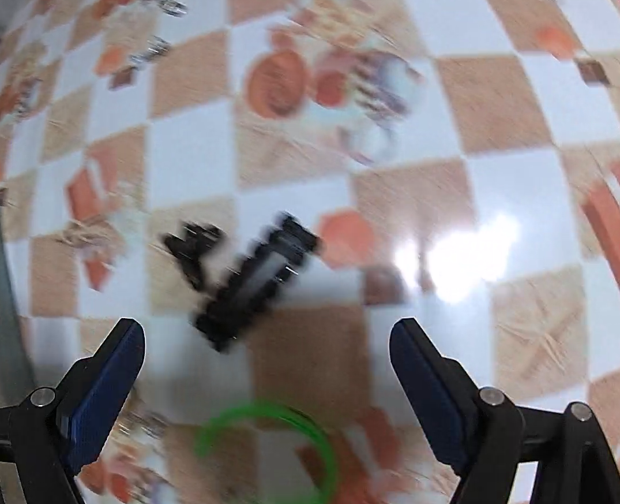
- Where along the depth axis is the surface at (204, 434), counting from the camera? In millimetres, please.
= 182
- Please verify whether the lens is less than 80 mm from the surface at (369, 409).
= no
- Which of the surface at (523, 227) or the surface at (189, 86) is the shorter distance from the camera?
= surface at (523, 227)
- The surface at (44, 7) or the surface at (35, 381), which one's closer?
= surface at (35, 381)
- Estimate depth: the surface at (396, 502). In millimetres, please.
= 157
- Roughly how far is the surface at (35, 381) from the surface at (44, 7) in the actual scene? In millimetres, please.
= 470
